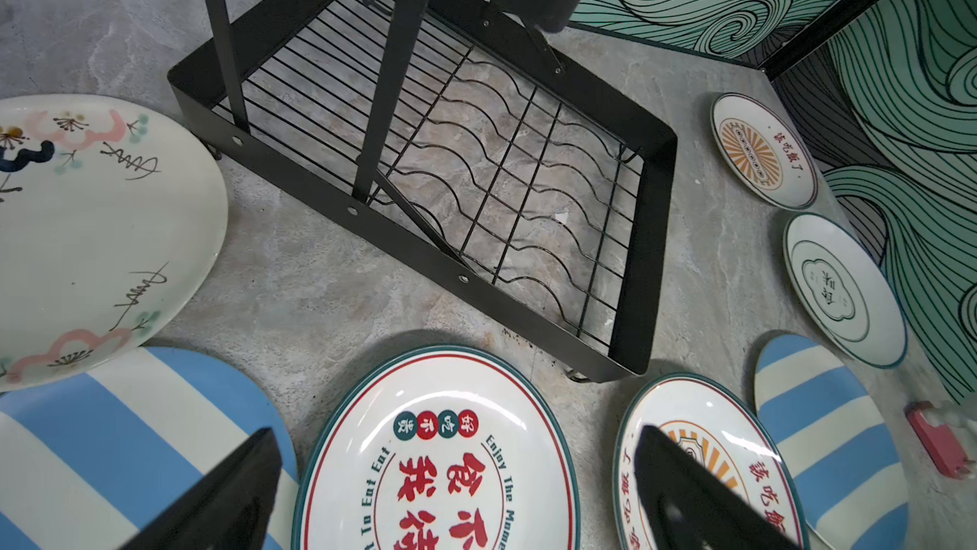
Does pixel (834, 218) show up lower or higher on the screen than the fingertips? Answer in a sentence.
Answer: Pixel (834, 218) is higher in the photo.
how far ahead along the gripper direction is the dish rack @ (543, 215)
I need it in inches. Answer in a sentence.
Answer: The approach depth from the fingertips to the dish rack @ (543, 215) is about 12 inches.
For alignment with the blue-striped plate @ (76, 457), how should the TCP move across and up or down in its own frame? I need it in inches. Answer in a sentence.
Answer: Aligning the claw with the blue-striped plate @ (76, 457) in the gripper's own frame takes 9 inches left and 5 inches down.
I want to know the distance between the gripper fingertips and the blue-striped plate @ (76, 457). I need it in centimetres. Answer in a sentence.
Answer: The separation between the fingertips and the blue-striped plate @ (76, 457) measures 26 centimetres.
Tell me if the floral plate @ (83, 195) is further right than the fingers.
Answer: No
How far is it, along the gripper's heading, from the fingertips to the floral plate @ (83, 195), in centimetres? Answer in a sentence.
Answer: The approach-axis offset between the TCP and the floral plate @ (83, 195) is 19 centimetres.
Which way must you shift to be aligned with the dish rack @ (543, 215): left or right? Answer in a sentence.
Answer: Measured against the claw, the dish rack @ (543, 215) lies right.
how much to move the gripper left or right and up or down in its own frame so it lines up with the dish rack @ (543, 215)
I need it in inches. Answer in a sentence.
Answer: To line the gripper up with the dish rack @ (543, 215) in its own frame, it should move 4 inches right and 3 inches down.
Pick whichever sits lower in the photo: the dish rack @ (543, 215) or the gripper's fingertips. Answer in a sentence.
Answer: The gripper's fingertips are lower in the photo.
